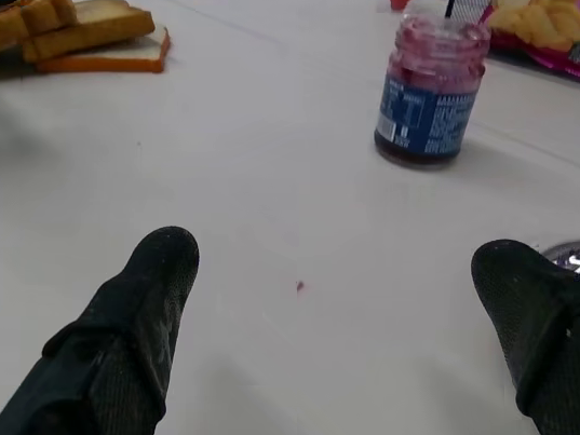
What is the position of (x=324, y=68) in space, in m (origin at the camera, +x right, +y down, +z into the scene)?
(0.033, -0.143, 0.414)

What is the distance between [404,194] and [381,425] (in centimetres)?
14.4

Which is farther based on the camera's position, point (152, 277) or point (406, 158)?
point (406, 158)

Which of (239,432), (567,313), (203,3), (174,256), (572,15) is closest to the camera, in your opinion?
(567,313)

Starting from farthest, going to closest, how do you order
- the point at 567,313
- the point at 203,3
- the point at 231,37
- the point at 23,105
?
the point at 203,3
the point at 231,37
the point at 23,105
the point at 567,313

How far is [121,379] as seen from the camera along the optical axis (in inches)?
2.48

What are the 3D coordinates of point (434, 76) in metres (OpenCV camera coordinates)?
(0.082, -0.080, 0.245)

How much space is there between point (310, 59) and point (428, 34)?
0.205m

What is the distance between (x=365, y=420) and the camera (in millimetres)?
143

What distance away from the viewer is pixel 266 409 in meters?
0.143

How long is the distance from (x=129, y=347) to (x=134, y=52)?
1.288 ft

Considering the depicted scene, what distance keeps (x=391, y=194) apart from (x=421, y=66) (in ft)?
0.244

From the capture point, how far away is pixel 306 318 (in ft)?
0.572

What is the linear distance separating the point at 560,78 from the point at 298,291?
404mm

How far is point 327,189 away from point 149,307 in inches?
7.43

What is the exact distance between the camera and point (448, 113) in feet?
0.847

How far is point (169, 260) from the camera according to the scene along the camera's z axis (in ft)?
0.282

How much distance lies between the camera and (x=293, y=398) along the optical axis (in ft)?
0.484

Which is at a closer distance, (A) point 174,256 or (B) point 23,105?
(A) point 174,256

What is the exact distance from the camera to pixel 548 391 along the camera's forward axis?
0.244 ft

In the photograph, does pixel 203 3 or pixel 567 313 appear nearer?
pixel 567 313

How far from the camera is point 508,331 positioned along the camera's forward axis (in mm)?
88

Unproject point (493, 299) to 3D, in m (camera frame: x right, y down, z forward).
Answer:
(0.045, 0.018, 0.094)
